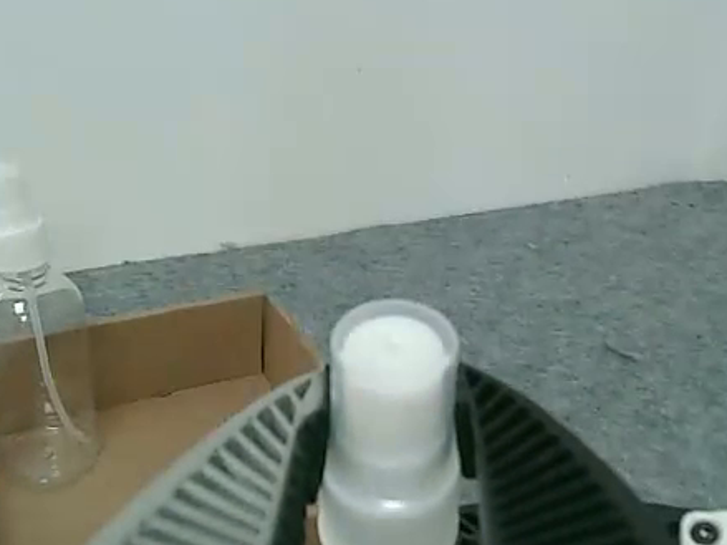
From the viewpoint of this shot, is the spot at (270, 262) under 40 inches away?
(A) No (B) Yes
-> B
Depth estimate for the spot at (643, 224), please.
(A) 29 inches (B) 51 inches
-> A
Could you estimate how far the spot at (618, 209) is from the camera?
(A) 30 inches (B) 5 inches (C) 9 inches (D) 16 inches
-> A
